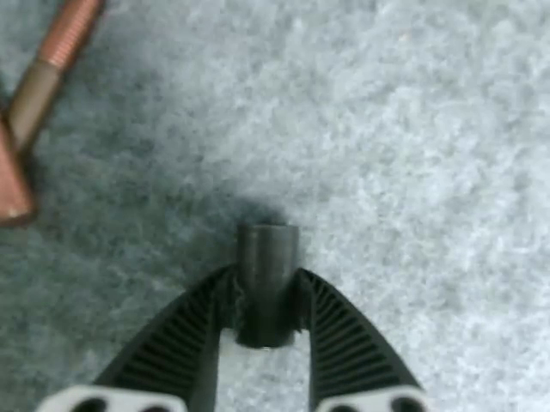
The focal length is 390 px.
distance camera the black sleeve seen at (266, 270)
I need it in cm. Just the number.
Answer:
10.3
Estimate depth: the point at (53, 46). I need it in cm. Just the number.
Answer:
10.7
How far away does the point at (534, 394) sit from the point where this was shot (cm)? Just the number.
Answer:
12.5
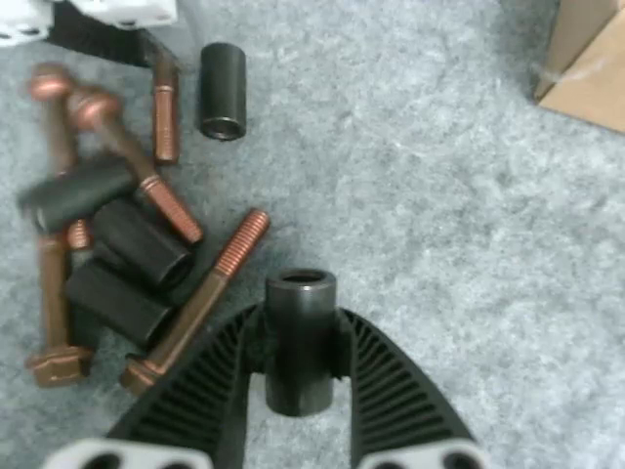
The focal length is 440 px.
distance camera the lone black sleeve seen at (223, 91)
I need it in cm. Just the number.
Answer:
16.6
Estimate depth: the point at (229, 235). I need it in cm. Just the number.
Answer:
16.4
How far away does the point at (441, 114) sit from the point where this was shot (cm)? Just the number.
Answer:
18.0
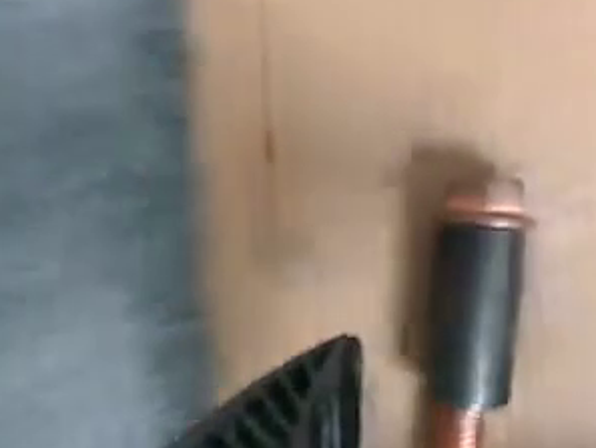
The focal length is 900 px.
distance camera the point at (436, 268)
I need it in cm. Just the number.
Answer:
17.7
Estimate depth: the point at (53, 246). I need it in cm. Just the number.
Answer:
20.0
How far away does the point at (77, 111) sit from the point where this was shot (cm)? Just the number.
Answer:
20.0
